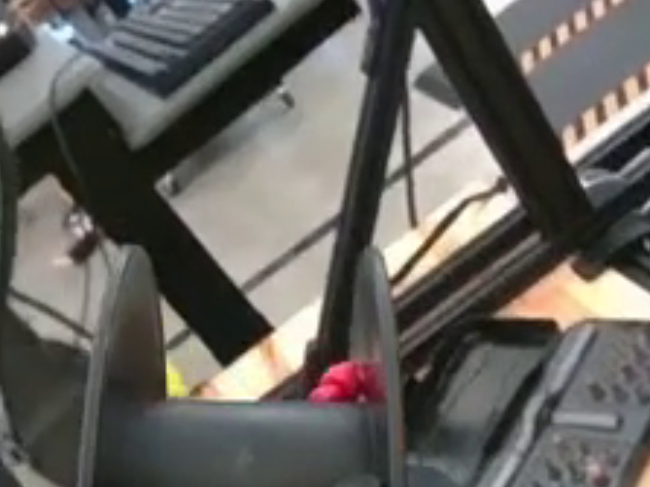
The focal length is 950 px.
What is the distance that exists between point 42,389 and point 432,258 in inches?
13.53

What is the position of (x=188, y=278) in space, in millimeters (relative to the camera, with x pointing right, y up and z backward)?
(-160, -43, -1099)

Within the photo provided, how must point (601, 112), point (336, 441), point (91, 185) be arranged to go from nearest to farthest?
point (336, 441), point (91, 185), point (601, 112)

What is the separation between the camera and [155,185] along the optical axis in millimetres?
1053

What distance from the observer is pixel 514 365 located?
62.6 centimetres

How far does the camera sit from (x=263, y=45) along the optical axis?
104.4 cm

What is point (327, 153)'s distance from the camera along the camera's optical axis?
319.9cm

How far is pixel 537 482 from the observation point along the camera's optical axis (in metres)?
0.517

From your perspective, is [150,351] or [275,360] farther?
[275,360]

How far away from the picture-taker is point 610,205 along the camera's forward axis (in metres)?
0.684

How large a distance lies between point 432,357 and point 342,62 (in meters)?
3.245

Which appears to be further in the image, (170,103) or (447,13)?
(170,103)

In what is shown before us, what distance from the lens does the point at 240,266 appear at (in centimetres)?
290.0

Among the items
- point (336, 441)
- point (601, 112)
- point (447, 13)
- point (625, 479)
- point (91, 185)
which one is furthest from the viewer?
point (601, 112)

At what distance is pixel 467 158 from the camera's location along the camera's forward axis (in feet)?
8.685

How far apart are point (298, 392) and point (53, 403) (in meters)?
0.190

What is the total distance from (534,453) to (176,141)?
2.050ft

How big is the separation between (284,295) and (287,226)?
357 millimetres

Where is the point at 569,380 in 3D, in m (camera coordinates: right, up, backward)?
(0.147, -0.083, -0.564)

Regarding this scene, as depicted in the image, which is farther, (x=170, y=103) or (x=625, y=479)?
(x=170, y=103)

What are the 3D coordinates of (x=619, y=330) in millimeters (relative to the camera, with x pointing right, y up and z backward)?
(179, -54, -574)

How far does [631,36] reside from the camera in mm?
2595

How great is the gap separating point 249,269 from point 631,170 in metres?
2.194
